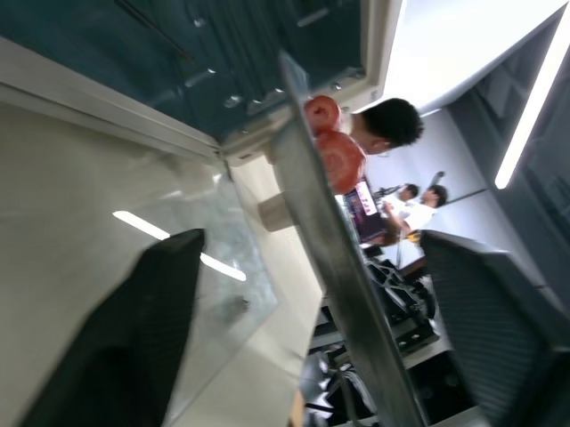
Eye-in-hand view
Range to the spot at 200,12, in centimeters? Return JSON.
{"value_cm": 27.7}
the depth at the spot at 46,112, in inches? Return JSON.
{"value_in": 6.2}
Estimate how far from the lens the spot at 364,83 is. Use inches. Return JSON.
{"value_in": 14.0}
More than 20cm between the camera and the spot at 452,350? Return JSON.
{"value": false}
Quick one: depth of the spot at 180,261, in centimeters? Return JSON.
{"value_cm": 8.2}
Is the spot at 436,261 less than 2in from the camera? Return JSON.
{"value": false}
